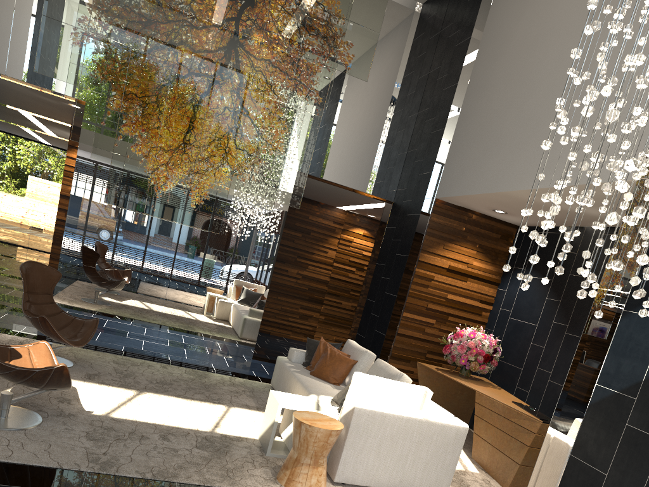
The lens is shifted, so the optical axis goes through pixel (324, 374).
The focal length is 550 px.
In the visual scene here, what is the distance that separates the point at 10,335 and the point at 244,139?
351 centimetres

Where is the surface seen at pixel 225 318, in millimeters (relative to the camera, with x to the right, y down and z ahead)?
(-1441, -831, 7993)

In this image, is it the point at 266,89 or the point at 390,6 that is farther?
the point at 390,6

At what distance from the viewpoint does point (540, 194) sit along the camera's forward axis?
5249 millimetres

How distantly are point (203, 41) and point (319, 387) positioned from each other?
4167 mm

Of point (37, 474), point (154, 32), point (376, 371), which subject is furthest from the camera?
point (154, 32)

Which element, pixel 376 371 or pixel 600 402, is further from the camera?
pixel 376 371

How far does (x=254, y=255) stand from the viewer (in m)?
7.88

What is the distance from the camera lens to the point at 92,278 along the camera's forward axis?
290 inches

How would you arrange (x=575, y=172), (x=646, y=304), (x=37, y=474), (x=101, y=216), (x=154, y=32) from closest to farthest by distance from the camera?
(x=646, y=304), (x=37, y=474), (x=575, y=172), (x=154, y=32), (x=101, y=216)

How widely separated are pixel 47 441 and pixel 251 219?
4904 millimetres

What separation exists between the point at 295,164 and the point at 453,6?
334 cm

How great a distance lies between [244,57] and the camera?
6.36 meters

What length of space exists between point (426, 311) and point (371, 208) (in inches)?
129

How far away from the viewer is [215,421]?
16.4 ft

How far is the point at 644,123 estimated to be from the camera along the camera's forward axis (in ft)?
7.52

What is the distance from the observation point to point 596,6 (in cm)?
231

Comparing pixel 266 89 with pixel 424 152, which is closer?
pixel 266 89

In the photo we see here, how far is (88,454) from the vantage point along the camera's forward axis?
12.0 ft

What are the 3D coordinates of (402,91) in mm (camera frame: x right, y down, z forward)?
(1116, -4068, 7853)

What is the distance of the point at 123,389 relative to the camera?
5.21m

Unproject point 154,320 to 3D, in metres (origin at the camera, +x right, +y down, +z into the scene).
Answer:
(-2.40, -0.77, 7.72)

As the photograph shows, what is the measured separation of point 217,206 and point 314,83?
1.89m
